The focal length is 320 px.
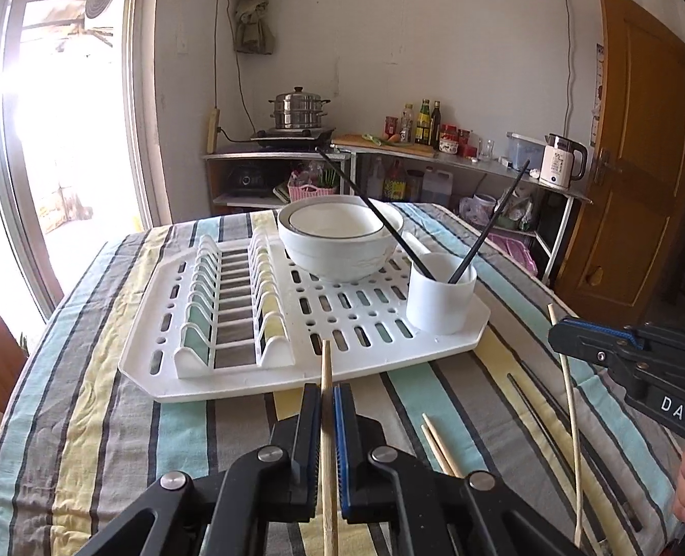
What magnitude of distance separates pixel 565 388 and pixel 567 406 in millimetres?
25

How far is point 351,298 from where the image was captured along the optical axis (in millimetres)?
366

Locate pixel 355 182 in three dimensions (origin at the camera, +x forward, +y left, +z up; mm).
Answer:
(1402, -63, 440)

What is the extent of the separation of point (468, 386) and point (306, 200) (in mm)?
317

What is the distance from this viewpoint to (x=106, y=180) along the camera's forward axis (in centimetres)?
133.0

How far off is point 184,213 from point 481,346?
1.451 m

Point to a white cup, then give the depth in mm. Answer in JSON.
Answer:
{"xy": [442, 293], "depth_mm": 285}

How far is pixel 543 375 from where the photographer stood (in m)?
0.277

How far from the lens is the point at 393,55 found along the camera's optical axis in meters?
1.377

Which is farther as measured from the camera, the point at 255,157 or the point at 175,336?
the point at 255,157

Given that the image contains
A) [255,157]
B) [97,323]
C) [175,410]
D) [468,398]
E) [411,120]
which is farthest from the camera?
[411,120]

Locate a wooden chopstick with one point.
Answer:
(327, 368)

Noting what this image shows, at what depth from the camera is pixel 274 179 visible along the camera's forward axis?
154.1cm

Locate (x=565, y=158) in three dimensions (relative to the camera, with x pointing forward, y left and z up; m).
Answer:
(1.027, -0.949, 0.538)

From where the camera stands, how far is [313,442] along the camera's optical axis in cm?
8.2

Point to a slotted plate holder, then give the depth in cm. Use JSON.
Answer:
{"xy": [231, 311], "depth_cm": 33.2}

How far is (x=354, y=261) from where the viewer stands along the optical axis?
1.131ft

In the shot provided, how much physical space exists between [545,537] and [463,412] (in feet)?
0.717

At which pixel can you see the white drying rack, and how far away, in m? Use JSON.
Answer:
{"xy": [180, 383], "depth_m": 0.236}

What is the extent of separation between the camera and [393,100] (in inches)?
59.30

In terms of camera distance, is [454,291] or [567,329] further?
[454,291]
